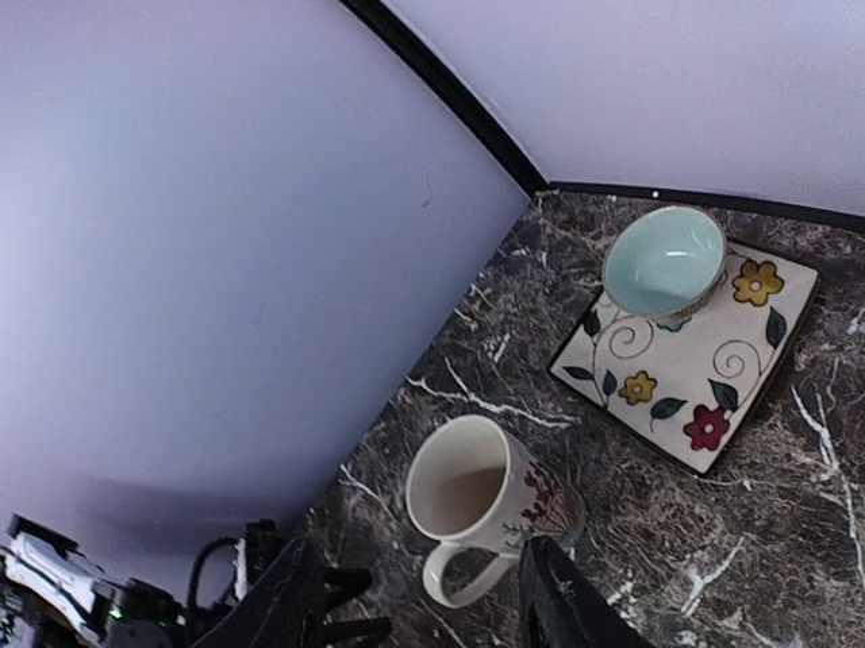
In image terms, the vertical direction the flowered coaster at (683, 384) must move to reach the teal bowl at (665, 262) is up.
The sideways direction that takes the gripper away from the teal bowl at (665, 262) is left.
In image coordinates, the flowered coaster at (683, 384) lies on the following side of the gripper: right.
